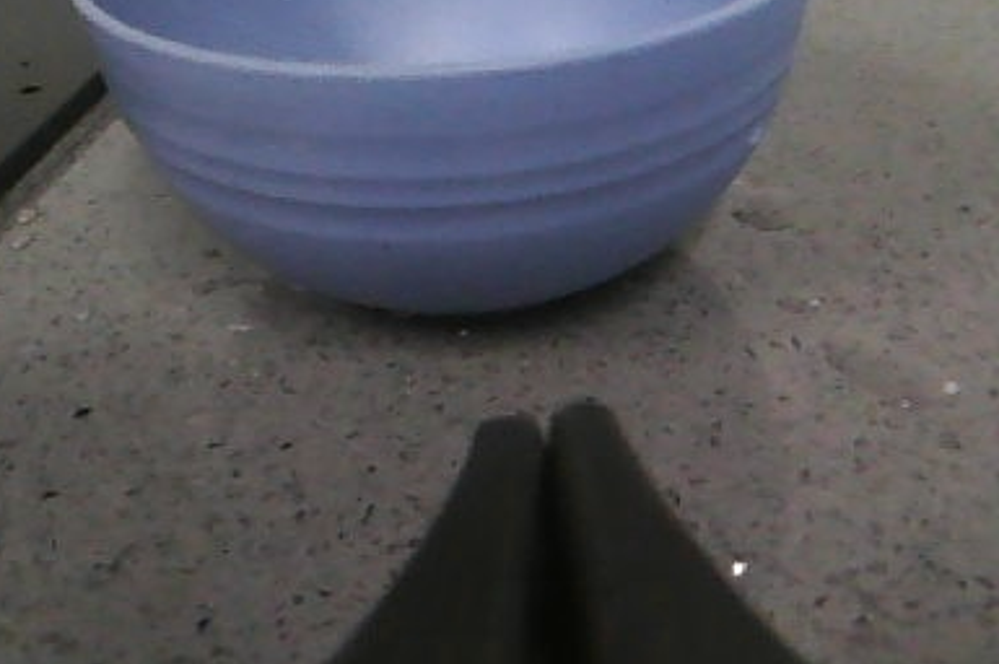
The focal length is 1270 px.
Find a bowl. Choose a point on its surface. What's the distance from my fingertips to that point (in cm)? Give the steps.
Where the fingertips would meet: pixel (562, 504), depth ≈ 11.7 cm
Bowl: pixel (445, 76), depth ≈ 19.3 cm
Forward = object depth - fingertip depth = 19.3 - 11.7 = 7.6 cm
Right of the fingertips ≈ -1.7 cm
Down from the fingertips ≈ -4.5 cm
Straight-line distance = sqrt(forward^2 + right^2 + down^2) = sqrt(7.6^2 + (-1.7)^2 + (-4.5)^2) = 9.0 cm
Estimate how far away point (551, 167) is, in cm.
20.7
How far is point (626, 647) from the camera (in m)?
0.076
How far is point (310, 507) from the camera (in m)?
0.214
